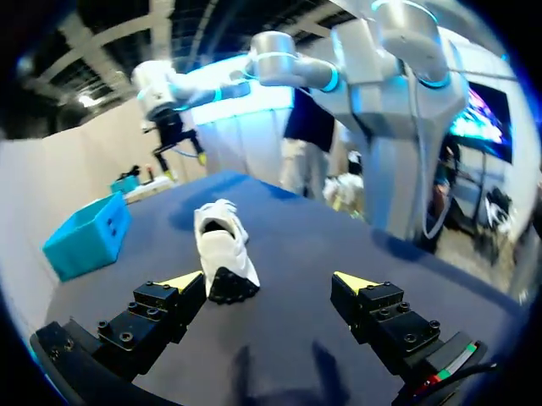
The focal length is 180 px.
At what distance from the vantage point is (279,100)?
1.510 metres

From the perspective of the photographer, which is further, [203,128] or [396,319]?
[203,128]

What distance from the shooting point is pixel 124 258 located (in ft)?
1.227

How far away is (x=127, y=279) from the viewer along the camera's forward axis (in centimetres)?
30.0

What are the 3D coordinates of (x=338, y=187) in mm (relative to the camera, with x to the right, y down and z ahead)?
(975, -283, 2401)

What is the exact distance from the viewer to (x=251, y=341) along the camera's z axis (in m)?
0.191

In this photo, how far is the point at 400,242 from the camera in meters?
0.317

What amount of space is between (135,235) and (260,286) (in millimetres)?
496

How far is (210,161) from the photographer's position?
85.00 inches

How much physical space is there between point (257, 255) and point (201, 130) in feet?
7.008

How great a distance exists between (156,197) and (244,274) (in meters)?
0.876

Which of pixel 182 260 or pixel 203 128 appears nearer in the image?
pixel 182 260

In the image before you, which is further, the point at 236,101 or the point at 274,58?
the point at 236,101

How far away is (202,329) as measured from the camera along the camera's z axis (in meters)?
0.208

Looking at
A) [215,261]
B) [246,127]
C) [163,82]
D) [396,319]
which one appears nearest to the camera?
[396,319]

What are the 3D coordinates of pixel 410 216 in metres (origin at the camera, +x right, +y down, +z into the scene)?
(0.575, 0.040, 0.566)

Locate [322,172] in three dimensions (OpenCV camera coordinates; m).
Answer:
(0.402, -0.262, 1.310)

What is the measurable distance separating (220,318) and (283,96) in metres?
1.775

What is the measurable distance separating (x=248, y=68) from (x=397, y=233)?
0.887 meters

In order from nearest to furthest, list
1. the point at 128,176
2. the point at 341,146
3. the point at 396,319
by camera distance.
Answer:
1. the point at 396,319
2. the point at 128,176
3. the point at 341,146

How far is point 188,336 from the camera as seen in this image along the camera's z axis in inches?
7.66

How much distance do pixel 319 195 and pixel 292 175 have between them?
0.283 m

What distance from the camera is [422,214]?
0.540 metres
